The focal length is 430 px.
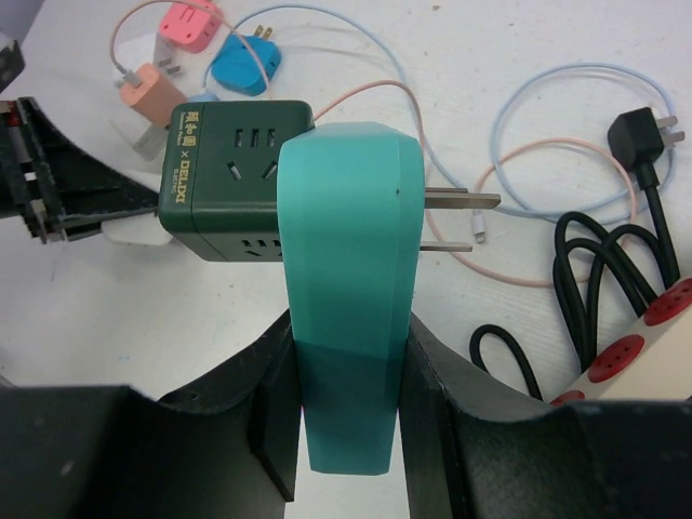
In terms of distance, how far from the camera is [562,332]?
0.952ft

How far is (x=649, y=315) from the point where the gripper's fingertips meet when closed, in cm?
19.6

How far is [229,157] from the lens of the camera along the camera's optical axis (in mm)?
157

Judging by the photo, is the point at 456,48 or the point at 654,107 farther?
the point at 456,48

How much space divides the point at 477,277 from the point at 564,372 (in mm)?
87

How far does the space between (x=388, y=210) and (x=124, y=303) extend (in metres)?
0.408

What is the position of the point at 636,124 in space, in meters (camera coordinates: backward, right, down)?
(-0.273, 0.183, -0.092)

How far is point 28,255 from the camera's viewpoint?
48.0cm

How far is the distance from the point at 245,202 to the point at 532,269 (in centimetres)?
22.8

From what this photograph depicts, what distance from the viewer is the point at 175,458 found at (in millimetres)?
47

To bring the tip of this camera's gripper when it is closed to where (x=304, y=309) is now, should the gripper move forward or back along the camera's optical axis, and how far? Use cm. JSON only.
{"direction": "back", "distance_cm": 4.4}

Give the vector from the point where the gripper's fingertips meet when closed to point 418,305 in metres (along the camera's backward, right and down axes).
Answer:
(-0.177, 0.051, 0.012)

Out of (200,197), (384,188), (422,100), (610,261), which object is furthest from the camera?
(422,100)

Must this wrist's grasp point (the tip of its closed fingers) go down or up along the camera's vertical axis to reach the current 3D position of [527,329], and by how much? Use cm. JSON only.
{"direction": "down", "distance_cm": 2.6}

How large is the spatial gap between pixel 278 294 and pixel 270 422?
29.0 cm

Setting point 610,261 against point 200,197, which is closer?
point 200,197

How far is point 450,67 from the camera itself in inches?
14.30

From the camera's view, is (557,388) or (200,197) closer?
(200,197)

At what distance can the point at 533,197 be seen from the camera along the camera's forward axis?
317 millimetres

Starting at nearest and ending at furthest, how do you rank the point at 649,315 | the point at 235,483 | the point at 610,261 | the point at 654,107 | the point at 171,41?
the point at 235,483, the point at 649,315, the point at 610,261, the point at 654,107, the point at 171,41

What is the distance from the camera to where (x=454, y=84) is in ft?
1.176

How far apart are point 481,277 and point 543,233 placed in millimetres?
55

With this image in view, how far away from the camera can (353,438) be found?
0.141 metres

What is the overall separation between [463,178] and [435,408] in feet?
0.946

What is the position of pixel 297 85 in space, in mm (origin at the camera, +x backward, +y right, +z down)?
(-412, -55, -175)

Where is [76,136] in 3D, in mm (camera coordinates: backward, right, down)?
(-502, -333, -155)

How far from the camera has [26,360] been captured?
1.459ft
